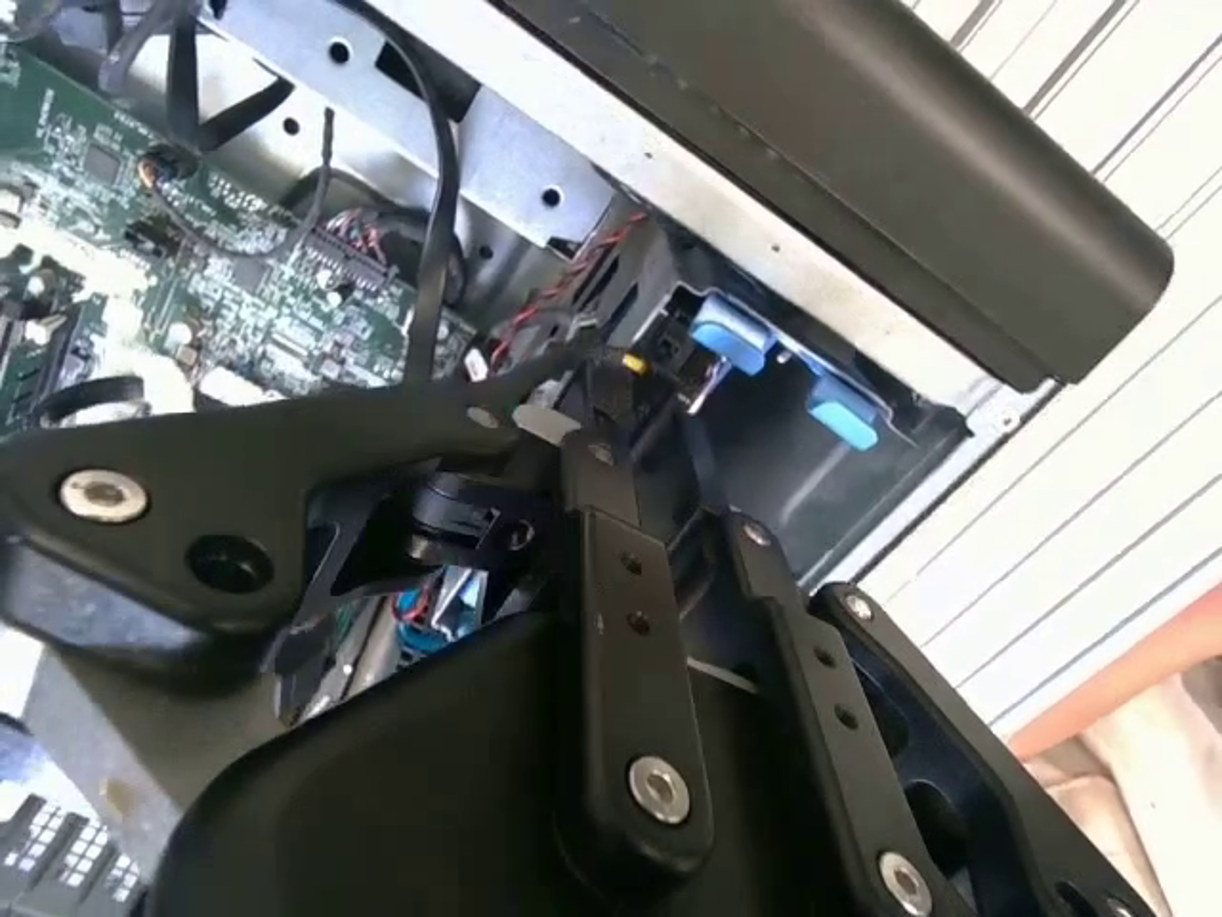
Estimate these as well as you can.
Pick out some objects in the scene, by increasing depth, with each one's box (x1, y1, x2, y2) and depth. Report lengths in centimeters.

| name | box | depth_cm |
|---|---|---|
| blue plastic latch | [691, 294, 775, 376] | 15.3 |
| blue plastic latch | [808, 376, 878, 451] | 16.0 |
| black cable | [166, 15, 200, 151] | 18.4 |
| black cable | [32, 376, 145, 428] | 18.5 |
| black cable | [332, 0, 460, 382] | 20.2 |
| black cable | [199, 76, 294, 153] | 22.9 |
| black cable | [137, 109, 334, 262] | 26.5 |
| green circuit board | [0, 46, 414, 432] | 26.8 |
| black cable | [279, 168, 395, 212] | 28.1 |

